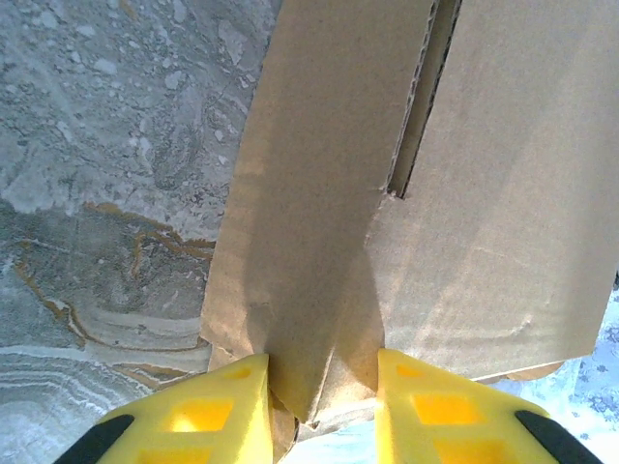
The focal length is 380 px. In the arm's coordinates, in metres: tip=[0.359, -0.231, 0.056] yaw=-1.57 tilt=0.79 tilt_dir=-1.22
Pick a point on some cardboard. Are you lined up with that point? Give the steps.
Cardboard: at (480, 275)
Going straight down, the gripper lands at: (319, 375)
Offset right in the image ≈ 0.059 m
Offset up in the image ≈ 0.015 m
Image right, in the arm's axes = (cos(yaw), sin(yaw)) = (cos(-1.57), sin(-1.57)) = (0.001, -1.000)
Image up, in the arm's axes = (-sin(yaw), cos(yaw)) = (1.000, 0.001)
Move = offset right · image right + offset up · image up = 0.059 · (0.001, -1.000) + 0.015 · (1.000, 0.001) = (0.015, -0.059) m
New position = tip + move = (0.359, -0.231) + (0.015, -0.059) = (0.374, -0.290) m
Length of the move = √(0.015² + (-0.059)²) = 0.061 m
Lined up (within 0.02 m)? 0.061 ≥ 0.02, so no
